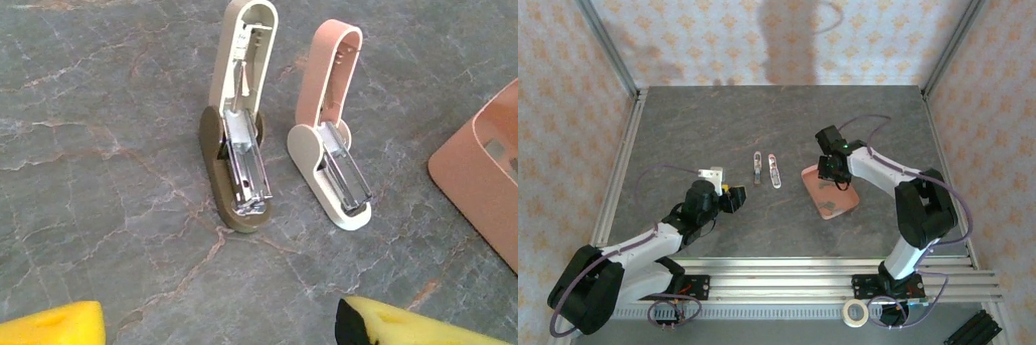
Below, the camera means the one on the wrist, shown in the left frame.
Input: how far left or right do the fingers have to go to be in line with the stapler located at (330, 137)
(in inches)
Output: right by 2.5 inches
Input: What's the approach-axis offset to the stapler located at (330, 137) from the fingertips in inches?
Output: roughly 5.7 inches
